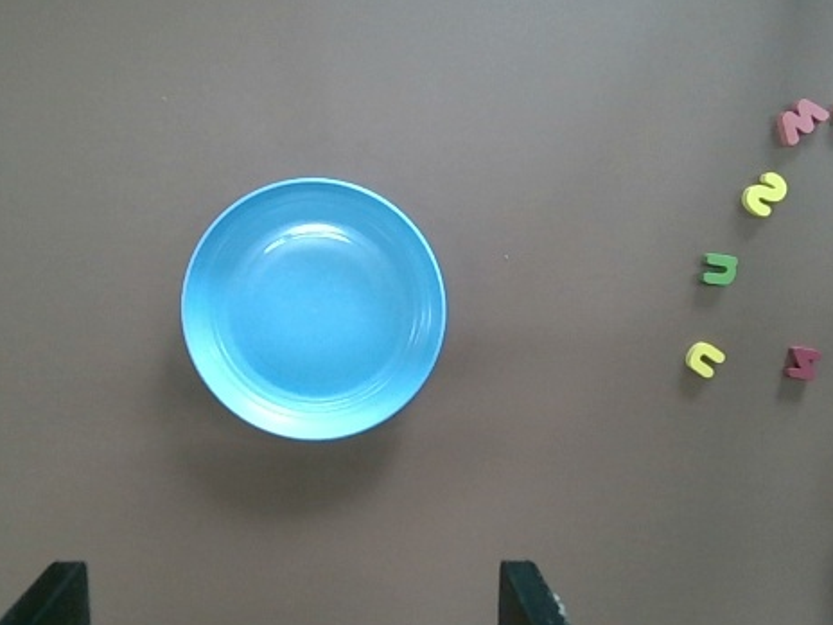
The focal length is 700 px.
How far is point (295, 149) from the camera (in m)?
0.528
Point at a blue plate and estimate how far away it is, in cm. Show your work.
Location: (311, 291)
Edges: (182, 308), (446, 308)
Size in the image = 446 - 182 = 264 px
Actual size ~ 19.7 cm
Depth = focal length * actual size / size in the image = 700 * 19.7 / 264 = 52.2 cm
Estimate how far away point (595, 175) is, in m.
0.531
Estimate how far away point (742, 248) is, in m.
0.539
